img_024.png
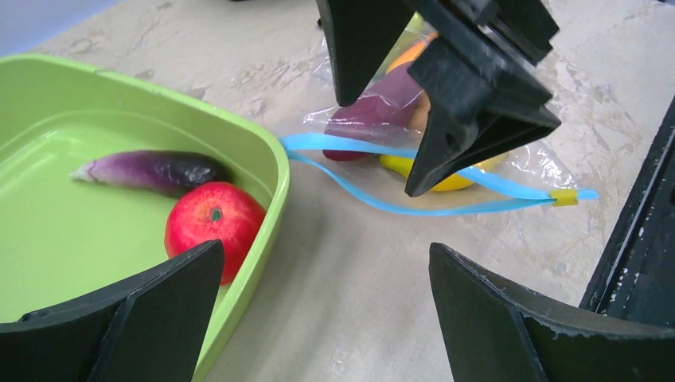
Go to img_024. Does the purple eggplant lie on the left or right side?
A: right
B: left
B: left
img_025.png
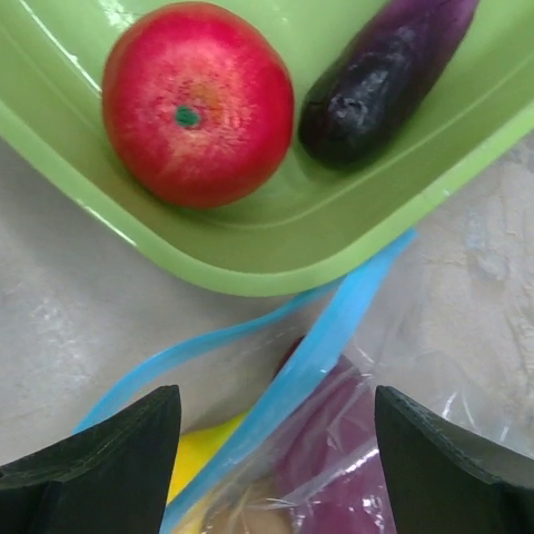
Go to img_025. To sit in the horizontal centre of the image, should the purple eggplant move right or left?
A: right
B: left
B: left
